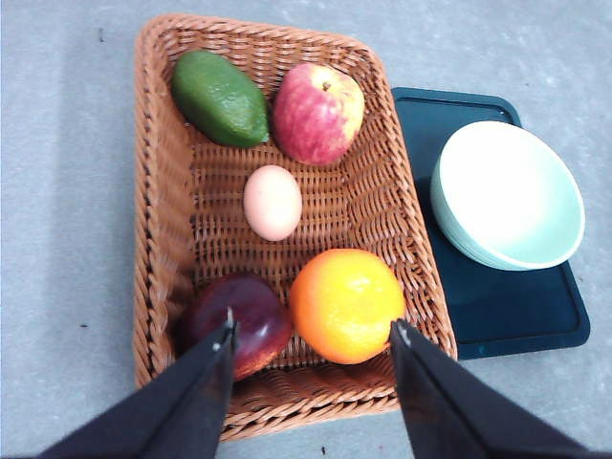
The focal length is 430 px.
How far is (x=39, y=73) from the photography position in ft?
1.155

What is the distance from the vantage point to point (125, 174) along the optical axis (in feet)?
1.113

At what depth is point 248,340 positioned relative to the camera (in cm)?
25.0

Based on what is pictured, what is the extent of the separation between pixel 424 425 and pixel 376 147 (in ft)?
0.939

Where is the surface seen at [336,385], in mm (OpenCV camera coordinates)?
(11, 99, 273)

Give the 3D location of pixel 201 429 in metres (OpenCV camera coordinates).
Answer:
(-0.026, 0.044, 0.096)

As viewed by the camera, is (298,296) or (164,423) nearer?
(164,423)

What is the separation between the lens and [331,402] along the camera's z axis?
0.833 ft

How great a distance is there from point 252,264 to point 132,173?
11.9cm

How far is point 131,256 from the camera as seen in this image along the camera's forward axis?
0.316 metres

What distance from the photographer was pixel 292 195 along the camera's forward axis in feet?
1.041

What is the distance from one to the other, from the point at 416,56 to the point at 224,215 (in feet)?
0.988

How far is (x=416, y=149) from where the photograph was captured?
0.433m

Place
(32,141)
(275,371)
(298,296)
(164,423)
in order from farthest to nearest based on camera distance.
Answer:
1. (32,141)
2. (275,371)
3. (298,296)
4. (164,423)

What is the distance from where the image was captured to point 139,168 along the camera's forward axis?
27.7 centimetres

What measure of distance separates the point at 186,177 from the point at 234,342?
0.775ft

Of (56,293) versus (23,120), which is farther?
(23,120)

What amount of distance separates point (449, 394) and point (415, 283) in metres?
0.232

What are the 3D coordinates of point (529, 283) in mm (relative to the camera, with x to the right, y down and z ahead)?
(198, 51, 409)

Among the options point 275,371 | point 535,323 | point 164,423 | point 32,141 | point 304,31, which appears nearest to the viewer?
point 164,423

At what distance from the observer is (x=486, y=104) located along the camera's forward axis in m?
0.480

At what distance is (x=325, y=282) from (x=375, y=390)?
0.072 meters

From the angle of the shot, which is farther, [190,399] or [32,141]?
[32,141]
